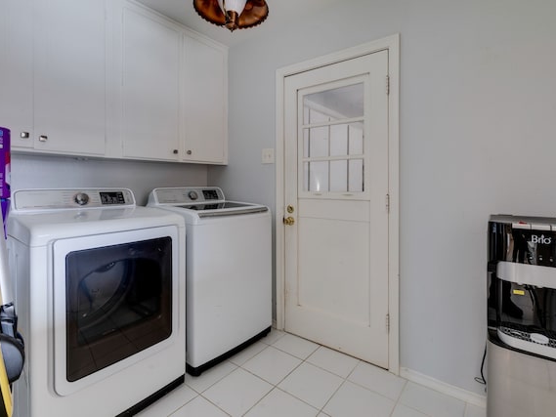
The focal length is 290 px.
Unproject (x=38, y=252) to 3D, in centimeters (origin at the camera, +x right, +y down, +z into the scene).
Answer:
(-95, 18, 121)

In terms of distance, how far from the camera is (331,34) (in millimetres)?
1988

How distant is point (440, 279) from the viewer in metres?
1.61

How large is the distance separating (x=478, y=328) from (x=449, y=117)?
1.14m

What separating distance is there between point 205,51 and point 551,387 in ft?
9.40

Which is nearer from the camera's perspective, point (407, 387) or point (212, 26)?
point (407, 387)

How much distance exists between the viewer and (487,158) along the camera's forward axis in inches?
56.9

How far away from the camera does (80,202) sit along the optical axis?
1908 mm

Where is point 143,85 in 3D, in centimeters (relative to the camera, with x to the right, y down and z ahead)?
(-92, -84, 205)

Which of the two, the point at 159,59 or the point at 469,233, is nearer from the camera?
the point at 469,233

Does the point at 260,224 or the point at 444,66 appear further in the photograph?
the point at 260,224

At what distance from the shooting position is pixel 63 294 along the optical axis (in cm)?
128

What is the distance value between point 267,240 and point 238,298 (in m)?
0.46

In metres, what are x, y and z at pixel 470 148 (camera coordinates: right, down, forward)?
(1.02, -0.31, 1.49)

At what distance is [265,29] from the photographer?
229cm

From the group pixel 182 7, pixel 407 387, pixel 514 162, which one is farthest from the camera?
pixel 182 7

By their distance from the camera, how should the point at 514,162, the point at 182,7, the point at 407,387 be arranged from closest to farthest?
the point at 514,162, the point at 407,387, the point at 182,7

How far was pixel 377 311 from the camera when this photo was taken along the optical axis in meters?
1.85

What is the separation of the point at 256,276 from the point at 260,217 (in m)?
0.44

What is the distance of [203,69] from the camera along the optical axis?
7.93 ft

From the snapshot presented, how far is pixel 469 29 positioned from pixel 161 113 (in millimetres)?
1976

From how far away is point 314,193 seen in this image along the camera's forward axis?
2.14m

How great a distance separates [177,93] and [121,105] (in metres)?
0.44
